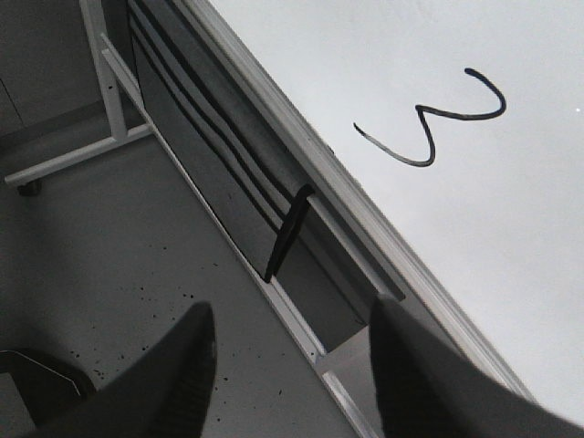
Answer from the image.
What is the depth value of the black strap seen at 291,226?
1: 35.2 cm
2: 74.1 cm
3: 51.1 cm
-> 3: 51.1 cm
